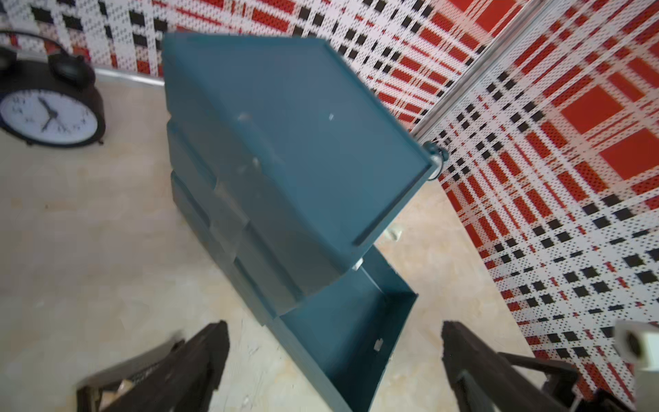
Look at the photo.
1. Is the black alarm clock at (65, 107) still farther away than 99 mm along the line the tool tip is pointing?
yes
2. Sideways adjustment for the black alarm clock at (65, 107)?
left by 311 mm
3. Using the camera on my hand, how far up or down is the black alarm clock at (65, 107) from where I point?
up by 60 mm
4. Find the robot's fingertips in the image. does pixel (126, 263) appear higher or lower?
higher
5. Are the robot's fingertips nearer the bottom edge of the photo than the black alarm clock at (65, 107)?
yes
